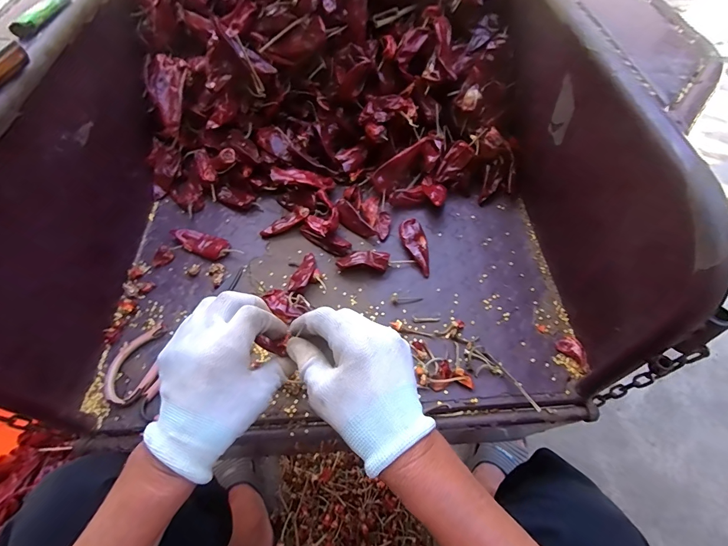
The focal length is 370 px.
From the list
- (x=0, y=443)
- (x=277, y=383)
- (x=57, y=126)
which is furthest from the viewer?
(x=0, y=443)

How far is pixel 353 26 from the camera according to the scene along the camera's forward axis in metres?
0.508

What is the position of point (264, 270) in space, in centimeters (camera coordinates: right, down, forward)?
(-13.0, -0.2, 49.0)

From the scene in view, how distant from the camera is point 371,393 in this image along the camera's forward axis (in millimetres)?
255

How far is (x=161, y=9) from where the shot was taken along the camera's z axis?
518mm

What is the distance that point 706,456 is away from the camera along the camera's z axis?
699 mm

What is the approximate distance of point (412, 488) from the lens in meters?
0.238

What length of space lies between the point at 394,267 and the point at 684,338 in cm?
29.7

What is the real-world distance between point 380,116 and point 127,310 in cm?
41.4

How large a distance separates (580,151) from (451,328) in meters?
0.231

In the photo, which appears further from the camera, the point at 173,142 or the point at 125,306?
the point at 173,142

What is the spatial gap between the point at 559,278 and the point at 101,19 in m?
0.734

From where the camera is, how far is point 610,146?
33.0 centimetres

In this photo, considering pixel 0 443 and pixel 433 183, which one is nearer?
pixel 433 183

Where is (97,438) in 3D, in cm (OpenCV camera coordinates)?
(-27.8, 17.4, 39.0)

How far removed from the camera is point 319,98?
1.836 feet

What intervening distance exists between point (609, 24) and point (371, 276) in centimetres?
34.2

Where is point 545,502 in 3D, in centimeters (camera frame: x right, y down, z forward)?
(14.8, 18.7, 29.4)

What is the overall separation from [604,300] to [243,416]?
0.350m

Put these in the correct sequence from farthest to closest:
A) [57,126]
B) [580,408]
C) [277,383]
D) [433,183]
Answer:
[433,183]
[57,126]
[580,408]
[277,383]

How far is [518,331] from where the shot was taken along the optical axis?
41.9cm

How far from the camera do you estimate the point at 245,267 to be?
492 millimetres

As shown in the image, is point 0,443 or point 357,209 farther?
point 0,443
